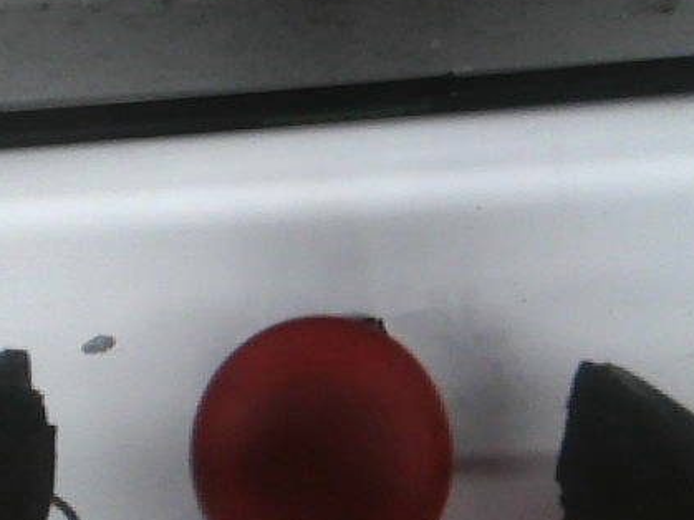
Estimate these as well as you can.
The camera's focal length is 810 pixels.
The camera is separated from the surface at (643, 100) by 20.6 centimetres.
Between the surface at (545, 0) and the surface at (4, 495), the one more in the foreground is the surface at (4, 495).
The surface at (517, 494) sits 18.6 centimetres from the camera.
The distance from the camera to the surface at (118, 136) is 20.2 centimetres.
